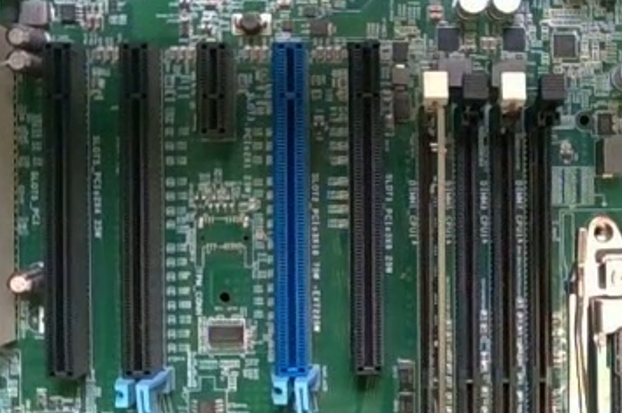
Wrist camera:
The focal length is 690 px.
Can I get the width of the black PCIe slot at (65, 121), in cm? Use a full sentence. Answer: To grasp the black PCIe slot at (65, 121), the gripper must open about 1.2 cm.
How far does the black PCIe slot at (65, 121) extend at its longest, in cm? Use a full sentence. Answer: The span of the black PCIe slot at (65, 121) along its longest direction is 9.1 cm.
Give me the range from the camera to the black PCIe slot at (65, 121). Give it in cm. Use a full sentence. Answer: Looking through the camera, the black PCIe slot at (65, 121) is about 18.6 cm away.
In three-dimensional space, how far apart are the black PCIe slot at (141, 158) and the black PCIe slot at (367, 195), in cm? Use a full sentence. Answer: Taking depth into account, the black PCIe slot at (141, 158) and the black PCIe slot at (367, 195) are 6.3 cm apart.
